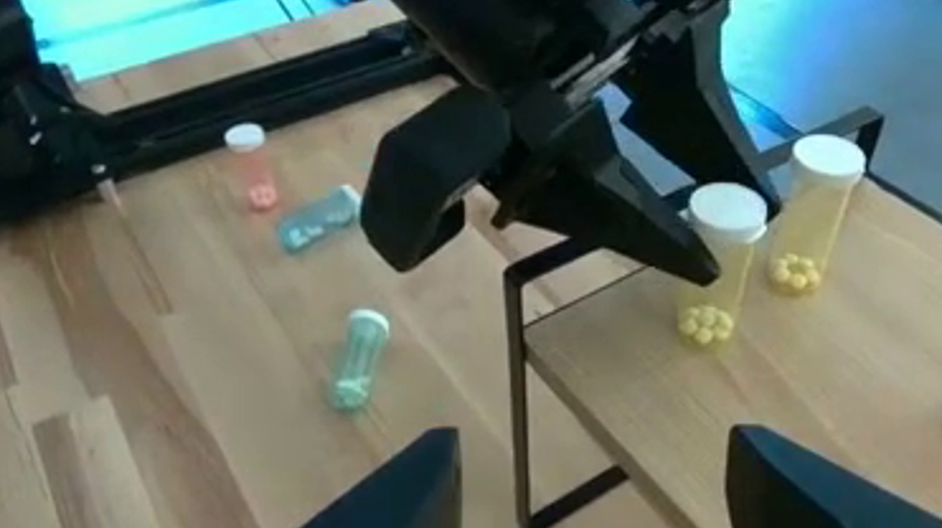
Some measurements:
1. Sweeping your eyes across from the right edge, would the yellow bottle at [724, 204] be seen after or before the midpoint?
Before.
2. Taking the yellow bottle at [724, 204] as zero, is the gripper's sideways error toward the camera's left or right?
Left.
